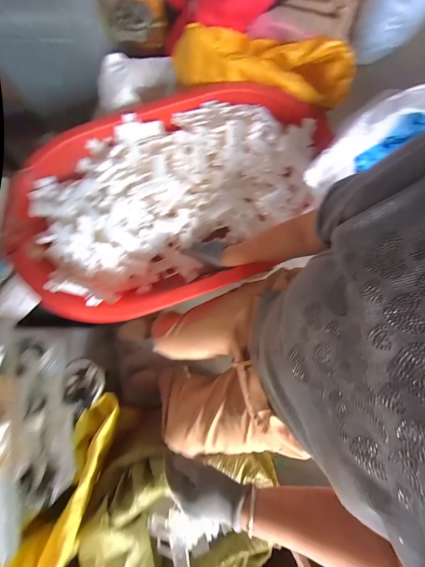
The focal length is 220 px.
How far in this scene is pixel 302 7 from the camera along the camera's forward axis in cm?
70.2

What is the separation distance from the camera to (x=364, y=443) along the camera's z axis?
0.638 ft

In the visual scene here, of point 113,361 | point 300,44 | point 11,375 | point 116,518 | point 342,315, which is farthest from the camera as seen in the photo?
point 113,361

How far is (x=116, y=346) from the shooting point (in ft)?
3.120

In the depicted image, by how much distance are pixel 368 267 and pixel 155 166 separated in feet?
2.088

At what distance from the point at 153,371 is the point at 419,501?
3.129ft

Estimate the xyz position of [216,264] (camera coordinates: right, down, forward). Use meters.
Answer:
(0.011, -0.054, 0.570)

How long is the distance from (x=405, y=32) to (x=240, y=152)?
1.427 metres

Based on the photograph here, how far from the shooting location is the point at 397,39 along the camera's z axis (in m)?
1.139

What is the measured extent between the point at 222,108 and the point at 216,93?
0.173 feet

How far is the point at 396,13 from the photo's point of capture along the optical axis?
3.430 ft

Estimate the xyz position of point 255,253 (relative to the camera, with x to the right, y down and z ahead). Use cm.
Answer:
(9.6, -7.1, 48.3)

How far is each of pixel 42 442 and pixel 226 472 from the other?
0.393 metres

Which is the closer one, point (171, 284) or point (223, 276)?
point (223, 276)

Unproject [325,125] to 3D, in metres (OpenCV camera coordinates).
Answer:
(0.331, -0.468, 0.624)

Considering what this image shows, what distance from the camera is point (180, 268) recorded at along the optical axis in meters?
0.679

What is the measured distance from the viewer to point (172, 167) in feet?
2.232

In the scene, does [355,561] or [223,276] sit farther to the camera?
[223,276]

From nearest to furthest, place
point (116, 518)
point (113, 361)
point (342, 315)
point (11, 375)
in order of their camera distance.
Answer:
point (342, 315), point (11, 375), point (116, 518), point (113, 361)

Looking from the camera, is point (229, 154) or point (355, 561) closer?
point (355, 561)

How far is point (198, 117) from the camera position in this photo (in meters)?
0.641

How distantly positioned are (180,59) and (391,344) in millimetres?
968

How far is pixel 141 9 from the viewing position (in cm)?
75.3
